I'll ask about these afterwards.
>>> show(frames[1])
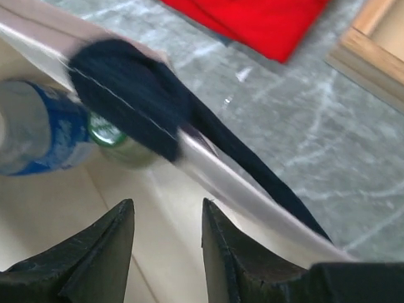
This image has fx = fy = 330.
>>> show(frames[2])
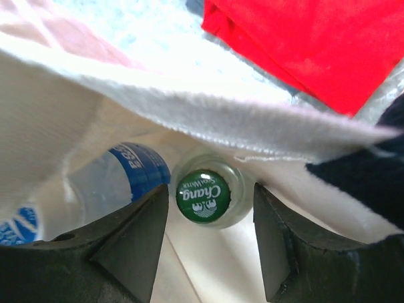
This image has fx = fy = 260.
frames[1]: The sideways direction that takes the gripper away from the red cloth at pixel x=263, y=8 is left.
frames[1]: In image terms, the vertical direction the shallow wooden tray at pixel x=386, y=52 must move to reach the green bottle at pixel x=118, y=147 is down.
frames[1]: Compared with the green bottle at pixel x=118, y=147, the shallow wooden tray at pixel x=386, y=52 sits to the right in the photo.
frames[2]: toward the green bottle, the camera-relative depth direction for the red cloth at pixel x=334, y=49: closer
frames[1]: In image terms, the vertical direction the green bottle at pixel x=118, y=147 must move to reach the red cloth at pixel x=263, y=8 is up.
